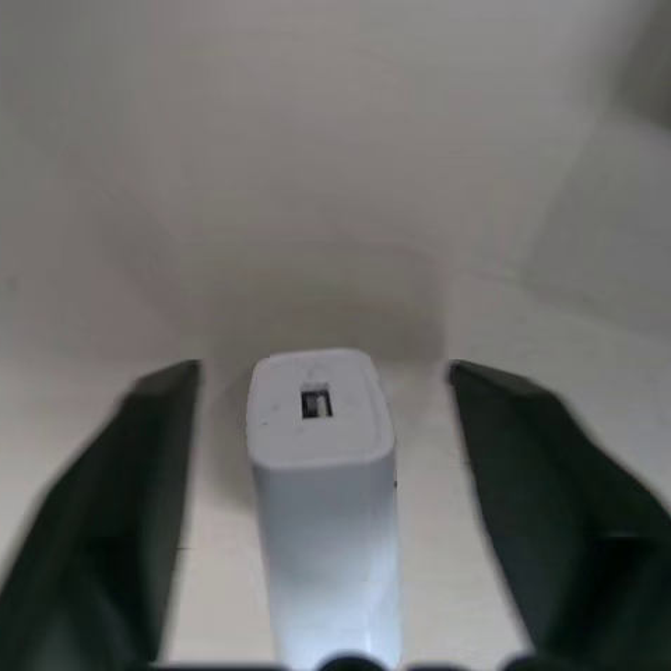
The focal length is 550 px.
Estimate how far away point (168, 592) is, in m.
0.084
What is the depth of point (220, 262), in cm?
10.4
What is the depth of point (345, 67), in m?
0.093
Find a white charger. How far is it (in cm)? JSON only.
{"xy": [320, 474], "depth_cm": 8.4}
